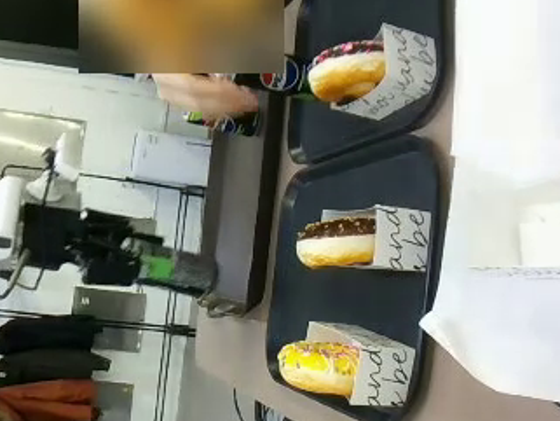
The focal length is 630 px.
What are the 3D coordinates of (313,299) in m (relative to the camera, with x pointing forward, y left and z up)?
(0.729, -0.039, -0.102)

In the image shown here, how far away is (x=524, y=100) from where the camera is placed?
0.406 m

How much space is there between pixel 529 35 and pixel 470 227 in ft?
0.458

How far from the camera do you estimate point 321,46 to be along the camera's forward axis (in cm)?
80.4

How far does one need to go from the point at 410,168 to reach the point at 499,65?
171mm

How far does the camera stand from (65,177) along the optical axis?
647mm

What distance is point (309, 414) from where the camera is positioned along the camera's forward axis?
669 mm

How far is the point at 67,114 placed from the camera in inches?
153.29

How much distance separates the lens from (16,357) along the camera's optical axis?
3.804 m

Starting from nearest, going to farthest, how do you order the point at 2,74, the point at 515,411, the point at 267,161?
the point at 515,411
the point at 267,161
the point at 2,74

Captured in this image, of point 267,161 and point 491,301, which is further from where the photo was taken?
point 267,161

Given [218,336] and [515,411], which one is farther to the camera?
[218,336]

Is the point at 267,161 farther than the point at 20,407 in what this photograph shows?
No

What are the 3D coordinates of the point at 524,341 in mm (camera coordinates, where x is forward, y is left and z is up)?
(391, -163, -81)

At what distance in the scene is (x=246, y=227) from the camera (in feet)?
3.203

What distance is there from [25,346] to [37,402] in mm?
386

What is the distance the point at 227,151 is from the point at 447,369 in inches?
28.75

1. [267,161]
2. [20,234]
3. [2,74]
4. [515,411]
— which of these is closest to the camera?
[515,411]

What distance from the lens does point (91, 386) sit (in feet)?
13.303

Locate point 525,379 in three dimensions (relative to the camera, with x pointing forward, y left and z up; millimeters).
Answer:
(373, -159, -102)

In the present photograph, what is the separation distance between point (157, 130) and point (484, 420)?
12.850 feet

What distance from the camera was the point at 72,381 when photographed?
12.998ft

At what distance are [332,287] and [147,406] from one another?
3.932 m
